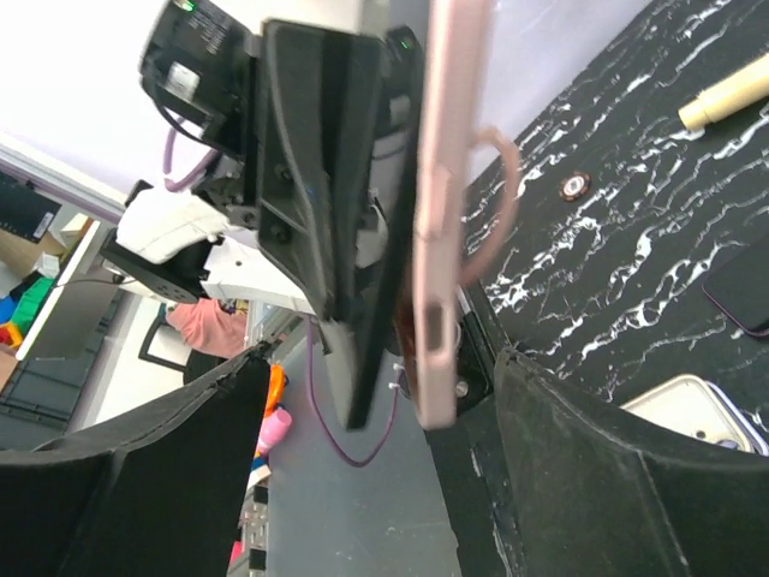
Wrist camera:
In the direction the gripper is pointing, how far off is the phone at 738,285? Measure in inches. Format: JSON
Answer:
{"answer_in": 6.7}
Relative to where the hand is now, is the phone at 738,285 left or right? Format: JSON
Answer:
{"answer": "right"}
